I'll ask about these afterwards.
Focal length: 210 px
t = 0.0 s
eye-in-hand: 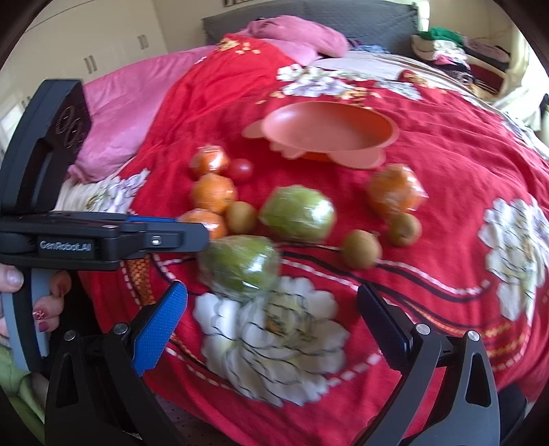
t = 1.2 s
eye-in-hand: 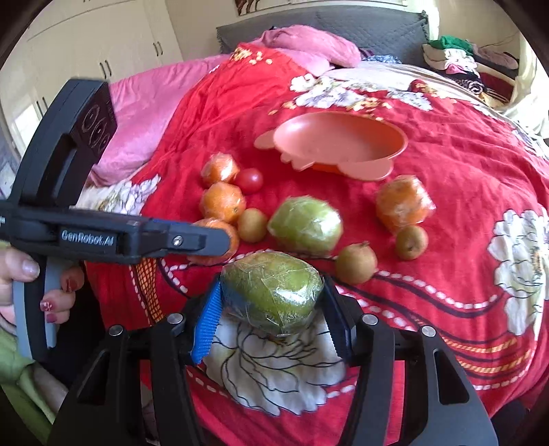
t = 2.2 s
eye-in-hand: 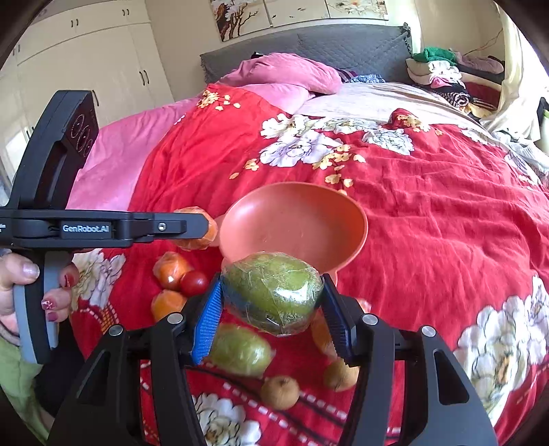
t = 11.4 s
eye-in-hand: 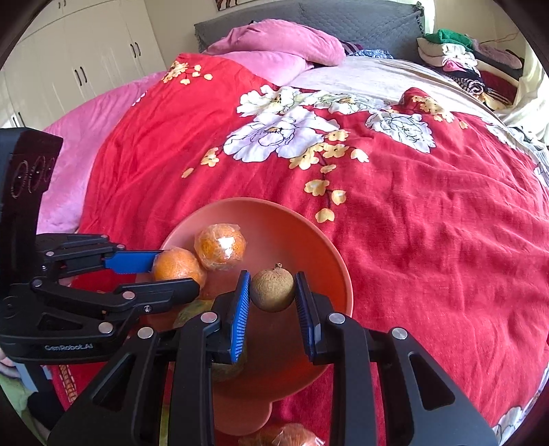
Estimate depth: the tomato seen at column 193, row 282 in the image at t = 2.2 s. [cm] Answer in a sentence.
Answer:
The range from the camera to the tomato seen at column 193, row 282 in the image at t = 2.2 s is 19.1 cm.
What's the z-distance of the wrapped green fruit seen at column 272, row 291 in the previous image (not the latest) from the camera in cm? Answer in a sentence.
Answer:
Along the camera's viewing axis, the wrapped green fruit seen at column 272, row 291 in the previous image (not the latest) is 9.1 cm out.
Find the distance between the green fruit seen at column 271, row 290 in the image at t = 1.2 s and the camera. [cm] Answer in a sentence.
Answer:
As far as I can tell, the green fruit seen at column 271, row 290 in the image at t = 1.2 s is 9.2 cm from the camera.
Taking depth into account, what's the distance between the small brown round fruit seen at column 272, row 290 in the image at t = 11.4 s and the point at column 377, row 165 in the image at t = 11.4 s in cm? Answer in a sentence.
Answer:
The small brown round fruit seen at column 272, row 290 in the image at t = 11.4 s and the point at column 377, row 165 in the image at t = 11.4 s are 16.0 cm apart.
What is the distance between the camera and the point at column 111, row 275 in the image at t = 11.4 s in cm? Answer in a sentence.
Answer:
The point at column 111, row 275 in the image at t = 11.4 s has a depth from the camera of 17.3 cm.
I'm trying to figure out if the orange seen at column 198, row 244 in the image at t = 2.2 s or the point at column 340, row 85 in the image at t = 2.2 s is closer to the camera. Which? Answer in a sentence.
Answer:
Between the orange seen at column 198, row 244 in the image at t = 2.2 s and the point at column 340, row 85 in the image at t = 2.2 s, the one more in the foreground is the orange seen at column 198, row 244 in the image at t = 2.2 s.
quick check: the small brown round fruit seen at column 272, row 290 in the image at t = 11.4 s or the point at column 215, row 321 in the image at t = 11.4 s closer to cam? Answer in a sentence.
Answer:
Between the point at column 215, row 321 in the image at t = 11.4 s and the small brown round fruit seen at column 272, row 290 in the image at t = 11.4 s, the nearer to the camera turns out to be the point at column 215, row 321 in the image at t = 11.4 s.
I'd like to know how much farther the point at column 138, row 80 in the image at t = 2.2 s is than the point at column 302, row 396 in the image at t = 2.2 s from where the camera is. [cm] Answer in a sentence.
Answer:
The distance from the camera to the point at column 138, row 80 in the image at t = 2.2 s exceeds that to the point at column 302, row 396 in the image at t = 2.2 s by 159.0 cm.
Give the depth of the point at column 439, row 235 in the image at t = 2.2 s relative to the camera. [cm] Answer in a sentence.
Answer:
The camera sees the point at column 439, row 235 in the image at t = 2.2 s at a depth of 16.7 cm.
